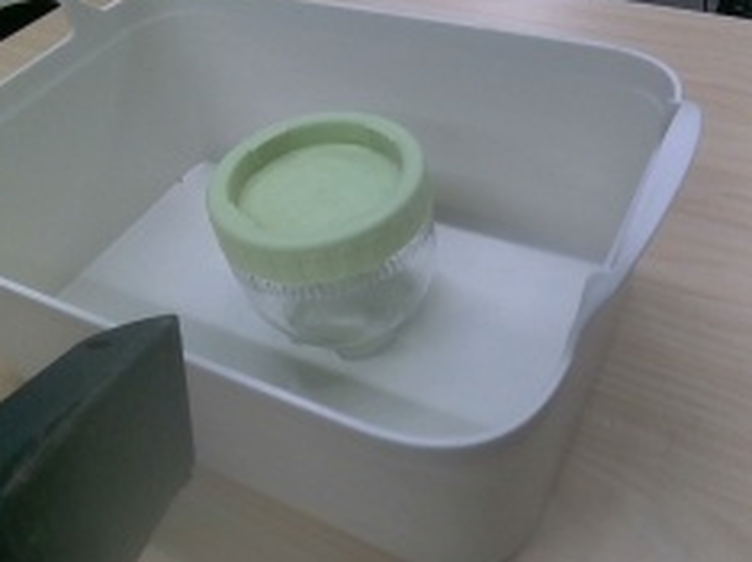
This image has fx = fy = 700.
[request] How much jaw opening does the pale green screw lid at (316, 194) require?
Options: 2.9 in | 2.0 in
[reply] 2.9 in
